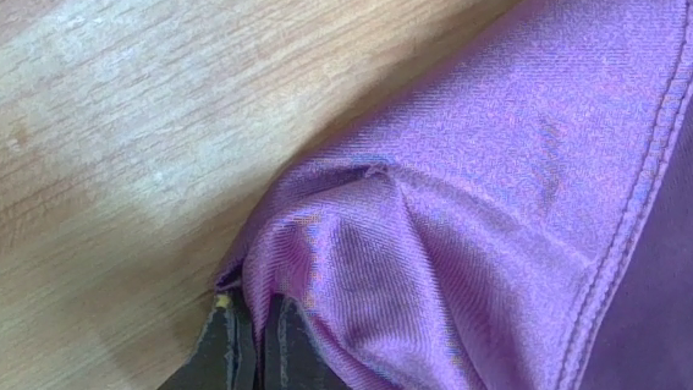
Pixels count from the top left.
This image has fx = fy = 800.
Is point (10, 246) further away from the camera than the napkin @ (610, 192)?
No.
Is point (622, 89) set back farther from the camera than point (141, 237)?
Yes.
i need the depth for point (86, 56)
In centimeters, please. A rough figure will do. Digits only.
12
